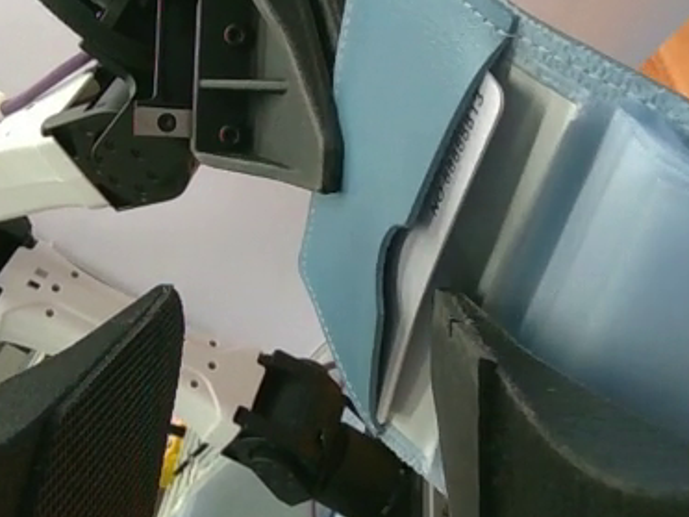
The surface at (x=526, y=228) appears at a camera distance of 0.12 metres.
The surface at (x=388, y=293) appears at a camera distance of 0.16 metres.
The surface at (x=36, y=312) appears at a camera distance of 0.54 metres.
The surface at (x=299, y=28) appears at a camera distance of 0.20 metres.
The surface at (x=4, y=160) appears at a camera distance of 0.41 metres.
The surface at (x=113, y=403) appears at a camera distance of 0.10 metres.
